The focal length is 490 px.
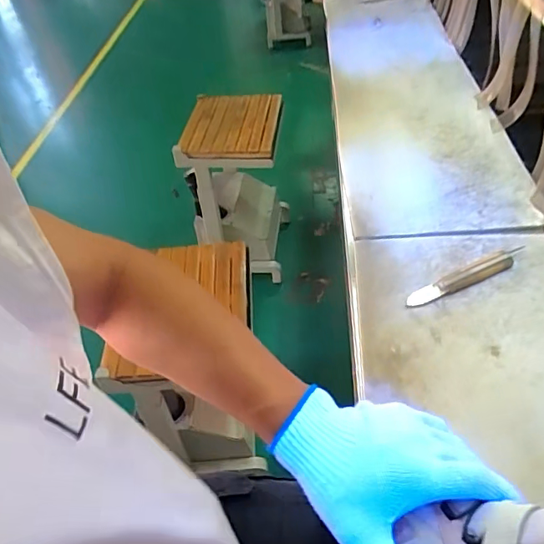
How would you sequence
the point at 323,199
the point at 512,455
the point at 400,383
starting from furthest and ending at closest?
the point at 323,199, the point at 400,383, the point at 512,455

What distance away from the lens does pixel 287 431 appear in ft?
1.227

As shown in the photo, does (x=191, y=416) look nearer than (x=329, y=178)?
Yes

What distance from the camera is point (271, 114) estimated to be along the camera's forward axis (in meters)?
1.609

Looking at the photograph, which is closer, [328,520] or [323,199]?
[328,520]

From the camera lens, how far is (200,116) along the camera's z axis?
1.500 meters

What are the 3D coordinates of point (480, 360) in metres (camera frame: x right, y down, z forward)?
(0.242, 0.103, 0.557)

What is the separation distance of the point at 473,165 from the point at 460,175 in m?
0.034

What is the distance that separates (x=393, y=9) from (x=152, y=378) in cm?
128.0

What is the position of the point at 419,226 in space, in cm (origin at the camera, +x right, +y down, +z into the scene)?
(22.3, -6.7, 74.6)

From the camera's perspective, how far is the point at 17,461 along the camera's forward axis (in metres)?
0.242

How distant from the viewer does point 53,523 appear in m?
0.236

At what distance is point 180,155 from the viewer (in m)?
1.444

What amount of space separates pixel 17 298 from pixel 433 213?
616 mm

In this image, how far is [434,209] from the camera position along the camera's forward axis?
772mm

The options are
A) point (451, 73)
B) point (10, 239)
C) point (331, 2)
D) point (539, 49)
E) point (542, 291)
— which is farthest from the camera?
point (331, 2)

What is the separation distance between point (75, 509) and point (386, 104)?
98.7cm

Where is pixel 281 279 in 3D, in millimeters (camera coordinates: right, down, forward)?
(34, 29, 1759)

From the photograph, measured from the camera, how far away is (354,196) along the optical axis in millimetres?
825

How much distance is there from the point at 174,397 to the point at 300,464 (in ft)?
2.566

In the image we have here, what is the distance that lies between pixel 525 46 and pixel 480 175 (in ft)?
0.839

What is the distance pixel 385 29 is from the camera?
1332 mm

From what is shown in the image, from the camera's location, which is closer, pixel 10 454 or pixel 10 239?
pixel 10 454
